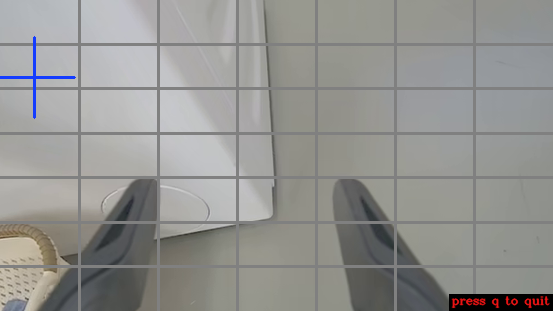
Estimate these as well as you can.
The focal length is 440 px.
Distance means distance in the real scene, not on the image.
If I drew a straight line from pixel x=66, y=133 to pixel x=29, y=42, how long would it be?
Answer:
Between pixel x=66, y=133 and pixel x=29, y=42, the distance is 9.6 cm.
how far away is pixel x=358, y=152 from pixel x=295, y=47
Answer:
Pixel x=358, y=152 lies at a distance from pixel x=295, y=47 of about 20.1 cm.
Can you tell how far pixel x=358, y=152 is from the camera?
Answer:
The estimated depth of pixel x=358, y=152 from the camera is 50.2 cm.
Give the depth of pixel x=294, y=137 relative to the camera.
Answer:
The distance between the lens and pixel x=294, y=137 is 53.9 cm.
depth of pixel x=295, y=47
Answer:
Looking through the camera, pixel x=295, y=47 is about 62.1 cm away.
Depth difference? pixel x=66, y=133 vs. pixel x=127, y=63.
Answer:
From the camera, pixel x=66, y=133 is more distant than pixel x=127, y=63 by 5.6 cm.
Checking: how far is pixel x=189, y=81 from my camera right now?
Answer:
The z-distance from the camera to pixel x=189, y=81 is 30.4 cm.
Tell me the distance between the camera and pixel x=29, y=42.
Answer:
In camera coordinates, pixel x=29, y=42 has a depth of 25.5 cm.
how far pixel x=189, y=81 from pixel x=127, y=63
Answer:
As the crow flies, pixel x=189, y=81 to pixel x=127, y=63 is 4.6 cm.
